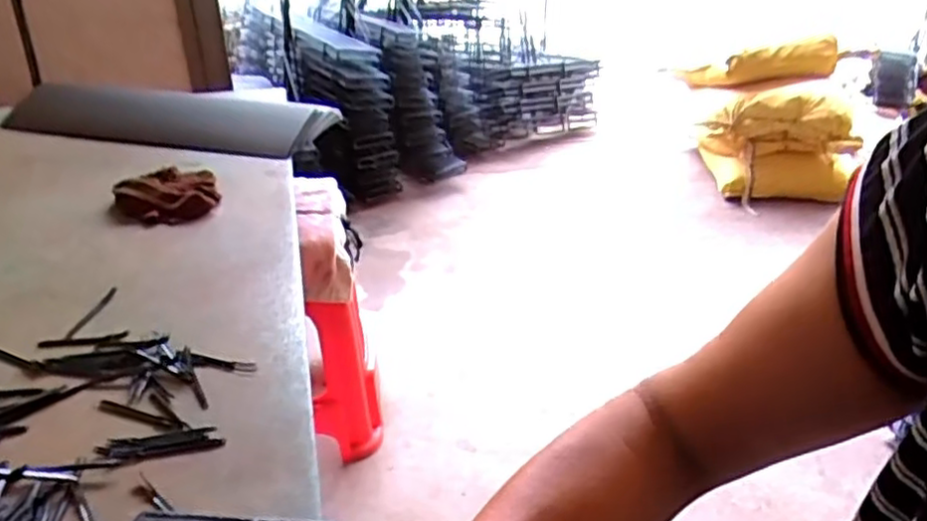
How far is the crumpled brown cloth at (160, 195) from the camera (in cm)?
100.8
